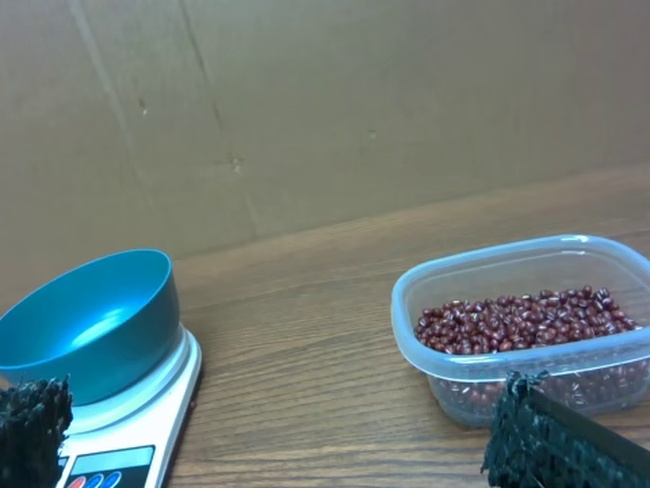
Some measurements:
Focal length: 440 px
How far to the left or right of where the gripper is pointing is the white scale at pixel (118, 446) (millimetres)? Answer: 126 millimetres to the left
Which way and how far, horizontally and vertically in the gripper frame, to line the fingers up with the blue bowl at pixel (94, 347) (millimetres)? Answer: 139 millimetres to the left and 129 millimetres down
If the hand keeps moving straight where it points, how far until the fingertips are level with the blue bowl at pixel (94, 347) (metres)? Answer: 0.183 metres
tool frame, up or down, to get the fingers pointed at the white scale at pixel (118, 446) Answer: down
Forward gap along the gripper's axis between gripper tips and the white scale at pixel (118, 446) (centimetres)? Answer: 16.2 centimetres
